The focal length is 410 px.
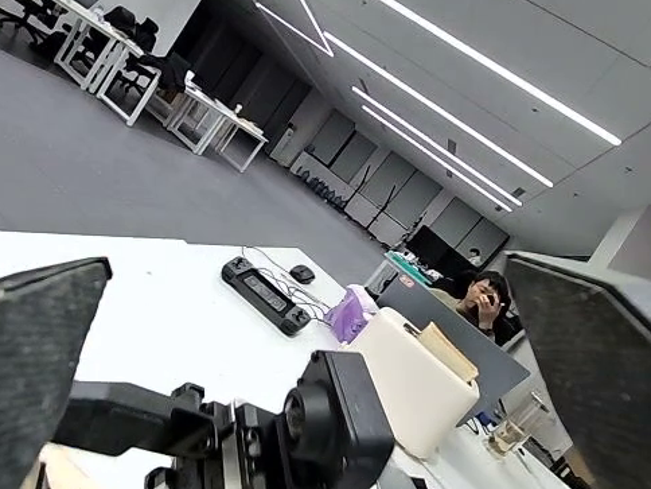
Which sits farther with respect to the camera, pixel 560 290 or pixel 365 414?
pixel 365 414

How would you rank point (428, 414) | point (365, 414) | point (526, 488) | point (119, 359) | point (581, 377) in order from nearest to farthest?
point (581, 377), point (365, 414), point (119, 359), point (428, 414), point (526, 488)

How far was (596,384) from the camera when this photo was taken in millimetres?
74

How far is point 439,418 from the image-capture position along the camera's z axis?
0.75 metres

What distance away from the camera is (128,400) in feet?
0.56

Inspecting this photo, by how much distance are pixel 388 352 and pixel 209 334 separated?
1.140ft

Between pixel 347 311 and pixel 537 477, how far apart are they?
82.3 centimetres

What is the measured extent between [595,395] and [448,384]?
743 mm

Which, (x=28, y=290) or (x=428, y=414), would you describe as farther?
(x=428, y=414)

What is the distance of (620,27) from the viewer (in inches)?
91.80

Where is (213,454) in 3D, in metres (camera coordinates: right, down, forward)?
(-0.051, 0.095, 0.183)

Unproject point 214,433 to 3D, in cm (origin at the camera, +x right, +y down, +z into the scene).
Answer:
(-5.1, 8.6, 18.6)

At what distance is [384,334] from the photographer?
2.569 ft

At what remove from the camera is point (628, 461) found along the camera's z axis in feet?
0.22

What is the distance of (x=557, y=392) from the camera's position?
0.08 m

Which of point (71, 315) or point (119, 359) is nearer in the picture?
point (71, 315)

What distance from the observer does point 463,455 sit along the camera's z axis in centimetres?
93.7

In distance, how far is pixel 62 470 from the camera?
0.972ft

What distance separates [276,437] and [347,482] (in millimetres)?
37

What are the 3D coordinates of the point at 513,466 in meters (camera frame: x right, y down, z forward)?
(0.525, 0.621, 1.126)

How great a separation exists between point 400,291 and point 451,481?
470 mm

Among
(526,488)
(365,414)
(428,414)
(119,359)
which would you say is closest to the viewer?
(365,414)

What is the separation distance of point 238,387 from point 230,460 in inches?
14.74
